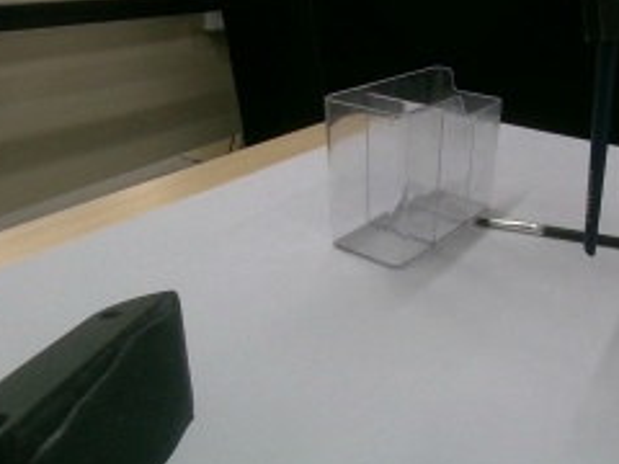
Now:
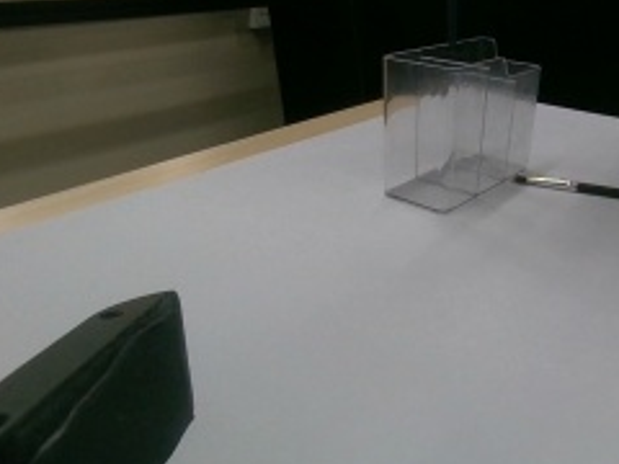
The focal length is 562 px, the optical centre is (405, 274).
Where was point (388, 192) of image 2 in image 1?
[336, 242]
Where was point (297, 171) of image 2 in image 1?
[238, 213]
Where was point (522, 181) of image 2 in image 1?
[484, 224]
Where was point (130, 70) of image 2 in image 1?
[77, 77]
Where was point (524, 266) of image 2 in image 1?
[486, 336]
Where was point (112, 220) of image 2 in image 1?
[14, 283]
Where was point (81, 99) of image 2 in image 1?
[23, 108]
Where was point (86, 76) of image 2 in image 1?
[28, 83]
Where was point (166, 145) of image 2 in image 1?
[119, 155]
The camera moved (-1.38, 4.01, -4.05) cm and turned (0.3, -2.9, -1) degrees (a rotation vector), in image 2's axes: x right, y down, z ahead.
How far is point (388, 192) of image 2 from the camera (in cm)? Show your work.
Same point in image 1: (336, 242)
Lens distortion: small
With the camera's turn undone = (336, 242) rotated by (-0.3, 2.9, 1) degrees = (365, 244)
Shift in y = 244 - 192 = 52 px
Pixels from centre = 244 - 274 = -30 px
Depth = (focal length * move down - pixels from centre * move ahead) / shift = (562 * 4.01 - (-30) * (-4.05)) / 52 = (2253.62 - 121.5) / 52 = 2132.12 / 52 = 41.0 cm
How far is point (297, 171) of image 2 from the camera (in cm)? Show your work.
Same point in image 1: (238, 213)
Lens distortion: small
With the camera's turn undone = (238, 213) rotated by (-0.3, 2.9, 1) degrees = (270, 214)
Shift in y = 214 - 171 = 43 px
Pixels from centre = 214 - 274 = -60 px
Depth = (focal length * move down - pixels from centre * move ahead) / shift = (562 * 4.01 - (-60) * (-4.05)) / 43 = (2253.62 - 243) / 43 = 2010.62 / 43 = 46.8 cm
